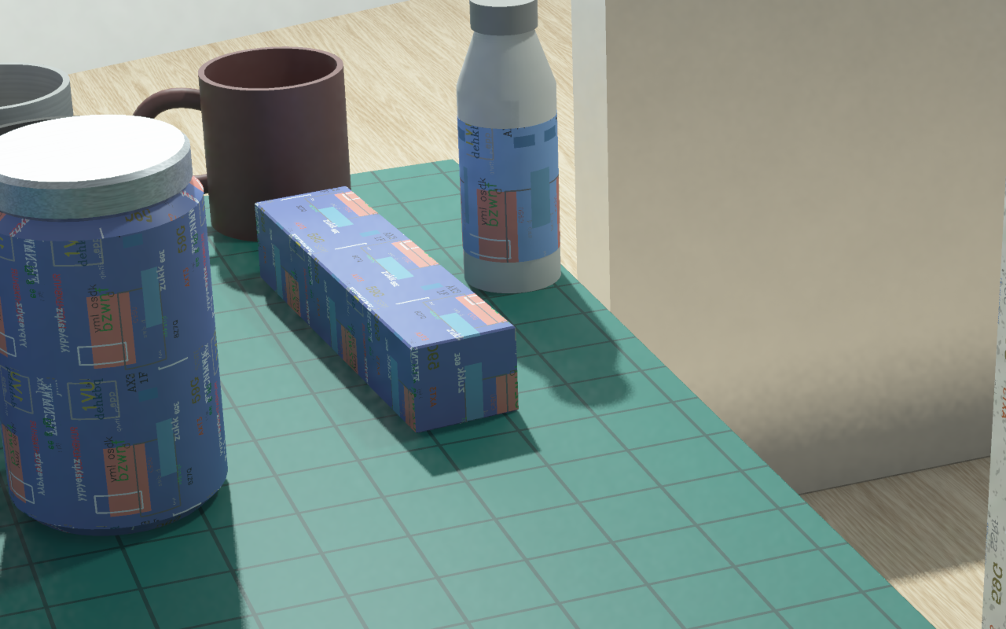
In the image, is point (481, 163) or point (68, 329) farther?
point (481, 163)

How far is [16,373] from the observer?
0.860 m

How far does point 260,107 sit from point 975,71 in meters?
1.395

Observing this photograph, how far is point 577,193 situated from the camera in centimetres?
237.6

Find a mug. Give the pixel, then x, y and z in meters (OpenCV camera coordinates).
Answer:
(265, 129), at (-0.112, -0.087, 1.126)

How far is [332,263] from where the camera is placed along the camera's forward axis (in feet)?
3.346

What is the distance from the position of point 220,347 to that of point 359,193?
19.4cm

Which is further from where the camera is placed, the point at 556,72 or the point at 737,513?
the point at 556,72

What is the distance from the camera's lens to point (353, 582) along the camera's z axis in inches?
33.22

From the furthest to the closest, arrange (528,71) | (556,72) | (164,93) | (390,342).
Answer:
(556,72), (164,93), (528,71), (390,342)

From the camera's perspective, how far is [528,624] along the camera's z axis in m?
0.813

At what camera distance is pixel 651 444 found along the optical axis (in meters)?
0.936

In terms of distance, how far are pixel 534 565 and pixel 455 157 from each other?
2678 mm

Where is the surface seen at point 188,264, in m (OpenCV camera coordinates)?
(-0.113, -0.018, 0.856)

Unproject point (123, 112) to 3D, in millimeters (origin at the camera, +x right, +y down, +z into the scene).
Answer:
(-595, -316, 3752)

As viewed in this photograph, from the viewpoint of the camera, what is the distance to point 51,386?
2.798 ft

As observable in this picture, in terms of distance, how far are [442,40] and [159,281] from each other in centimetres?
324.1

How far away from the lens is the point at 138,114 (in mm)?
1152

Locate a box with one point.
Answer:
(388, 309)
